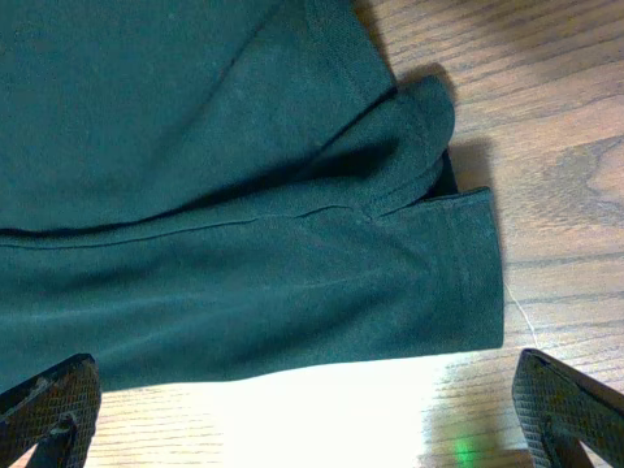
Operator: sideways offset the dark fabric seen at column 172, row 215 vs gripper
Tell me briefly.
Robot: Close to 7.5 cm left.
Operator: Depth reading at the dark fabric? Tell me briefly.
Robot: The dark fabric sits about 23.8 cm away.
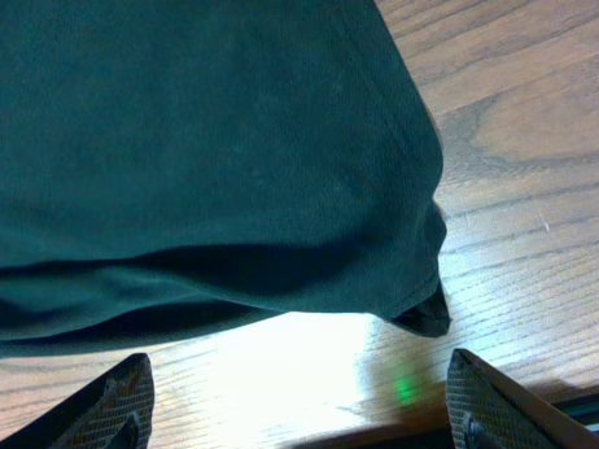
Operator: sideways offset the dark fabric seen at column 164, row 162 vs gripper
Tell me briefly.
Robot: Close to 6.3 cm left.
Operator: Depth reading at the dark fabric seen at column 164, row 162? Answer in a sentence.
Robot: The dark fabric seen at column 164, row 162 sits about 19.7 cm away.
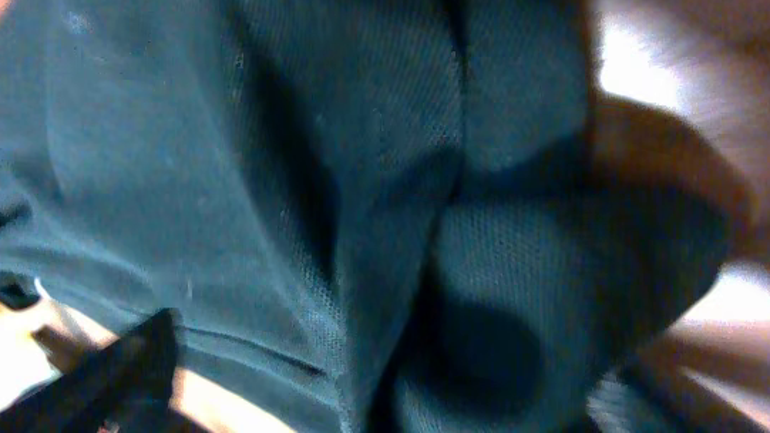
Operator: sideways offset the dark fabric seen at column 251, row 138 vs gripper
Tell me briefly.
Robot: Close to 2.1 cm left.
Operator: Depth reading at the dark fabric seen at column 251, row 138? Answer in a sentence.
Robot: The dark fabric seen at column 251, row 138 sits about 9.7 cm away.
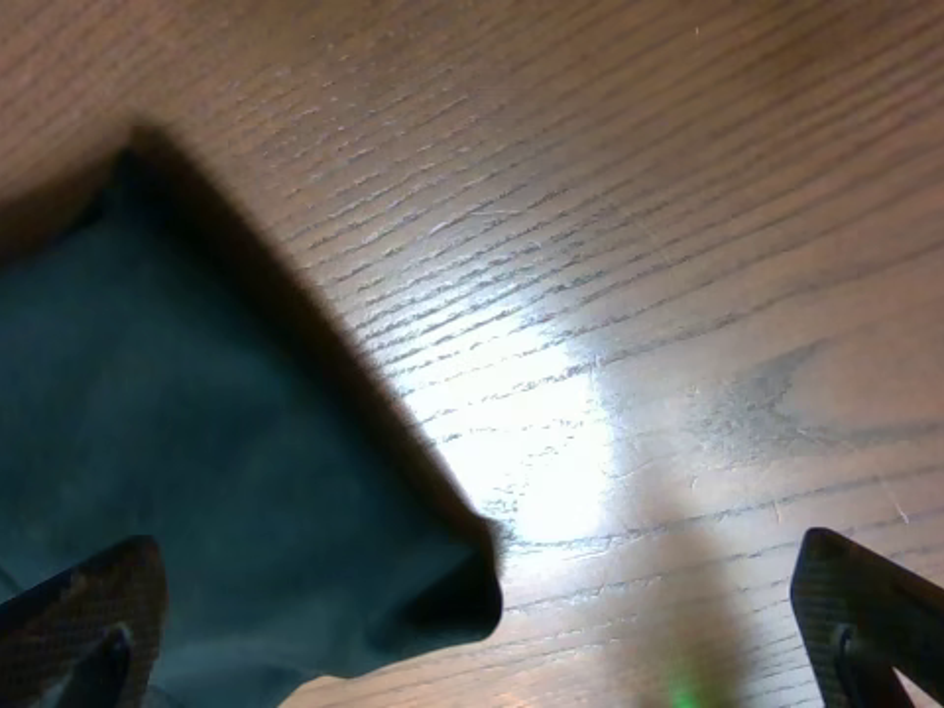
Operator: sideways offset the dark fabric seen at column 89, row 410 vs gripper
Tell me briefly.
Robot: Close to 12.9 cm left.
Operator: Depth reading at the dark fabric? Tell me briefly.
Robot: The dark fabric sits about 21.1 cm away.
